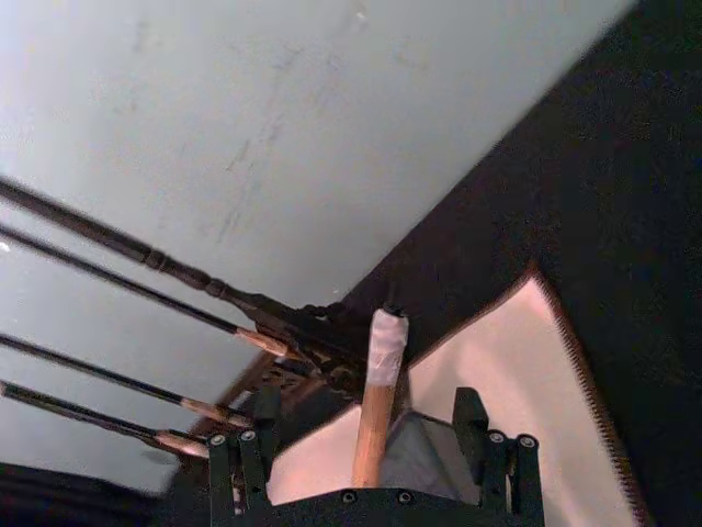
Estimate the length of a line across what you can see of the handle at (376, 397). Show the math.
Real size: about 1.3 cm
Edge pixels: (363, 396), (393, 400)
Apparent size = sqrt((393 - 363)^2 + (400 - 396)^2) = 30 px
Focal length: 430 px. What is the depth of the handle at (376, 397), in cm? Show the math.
Distance from the camera = focal length * real size / apparent size = 430 * 1.3 / 30 = 18.6 cm
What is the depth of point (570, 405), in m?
0.211
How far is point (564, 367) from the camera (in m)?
0.224
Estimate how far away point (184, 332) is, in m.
0.584
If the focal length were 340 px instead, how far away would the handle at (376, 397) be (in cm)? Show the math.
Distance from the camera = focal length * real size / apparent size = 340 * 1.3 / 30 = 14.7 cm
